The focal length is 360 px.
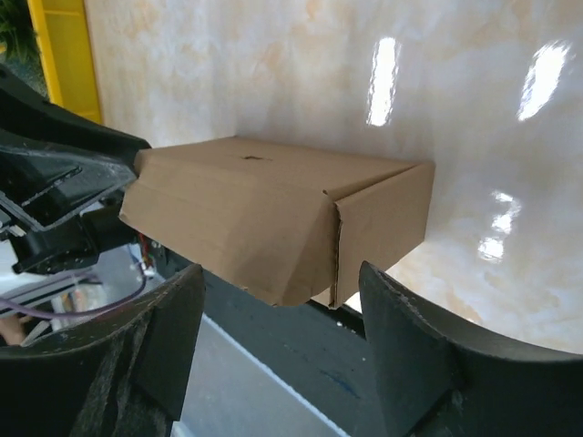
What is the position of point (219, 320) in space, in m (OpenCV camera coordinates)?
(-0.088, 0.121, 0.440)

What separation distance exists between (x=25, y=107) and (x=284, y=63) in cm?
18.6

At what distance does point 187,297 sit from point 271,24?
0.704 feet

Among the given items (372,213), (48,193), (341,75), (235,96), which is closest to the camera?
(372,213)

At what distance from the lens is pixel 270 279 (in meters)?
0.141

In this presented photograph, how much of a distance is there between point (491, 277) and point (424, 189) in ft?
0.203

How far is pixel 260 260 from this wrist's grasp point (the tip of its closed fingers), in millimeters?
10

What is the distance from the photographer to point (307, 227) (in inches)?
5.48

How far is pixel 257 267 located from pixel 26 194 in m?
0.197

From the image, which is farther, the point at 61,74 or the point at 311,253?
the point at 61,74

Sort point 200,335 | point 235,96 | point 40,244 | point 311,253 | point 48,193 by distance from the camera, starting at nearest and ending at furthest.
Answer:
point 311,253
point 48,193
point 235,96
point 40,244
point 200,335

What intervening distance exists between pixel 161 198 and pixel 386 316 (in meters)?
0.158

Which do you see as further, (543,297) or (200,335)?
(200,335)

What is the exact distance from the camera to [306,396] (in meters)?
0.358

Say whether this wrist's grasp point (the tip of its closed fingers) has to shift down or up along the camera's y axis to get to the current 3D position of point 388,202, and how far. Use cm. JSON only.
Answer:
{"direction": "up", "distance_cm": 2.9}

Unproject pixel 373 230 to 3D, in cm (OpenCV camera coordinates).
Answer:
(3.8, 0.4, 16.7)

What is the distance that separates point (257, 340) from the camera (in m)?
0.392

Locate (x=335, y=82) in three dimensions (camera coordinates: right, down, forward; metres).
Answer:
(0.029, -0.090, 0.231)

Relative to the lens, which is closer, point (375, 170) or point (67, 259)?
point (375, 170)

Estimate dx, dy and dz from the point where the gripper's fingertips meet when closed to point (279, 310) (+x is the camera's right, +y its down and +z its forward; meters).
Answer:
(-0.008, 0.068, 0.202)

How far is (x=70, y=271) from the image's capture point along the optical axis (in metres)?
0.803

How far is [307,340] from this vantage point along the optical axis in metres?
0.333

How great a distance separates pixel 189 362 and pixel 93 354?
0.065 meters

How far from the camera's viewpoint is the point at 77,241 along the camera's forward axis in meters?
0.453

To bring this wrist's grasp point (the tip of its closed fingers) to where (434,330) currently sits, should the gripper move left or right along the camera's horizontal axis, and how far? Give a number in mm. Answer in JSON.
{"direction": "right", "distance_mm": 36}

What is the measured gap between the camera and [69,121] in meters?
0.257

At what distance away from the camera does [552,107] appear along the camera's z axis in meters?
0.158
